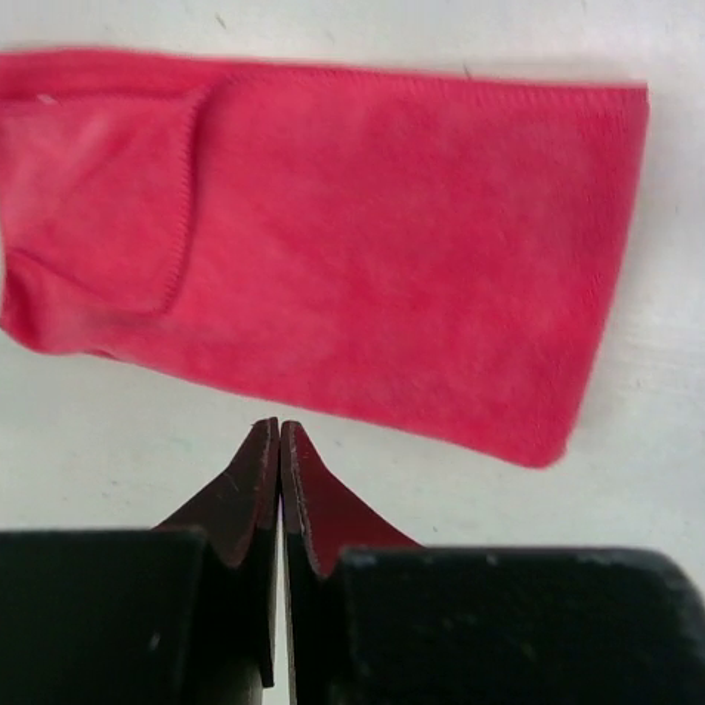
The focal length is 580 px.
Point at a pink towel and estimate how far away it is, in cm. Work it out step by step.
Position in the image: (383, 247)
Endpoints: (292, 402), (315, 66)
Size in pixels = √((315 − 292)² + (402 − 66)²) = 337 px
Real size ≈ 15.0 cm
Depth = focal length × real size / size in pixels = 580 × 15.0 / 337 = 25.8 cm
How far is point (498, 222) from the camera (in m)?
0.230
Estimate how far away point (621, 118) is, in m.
0.204
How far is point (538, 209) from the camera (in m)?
0.225
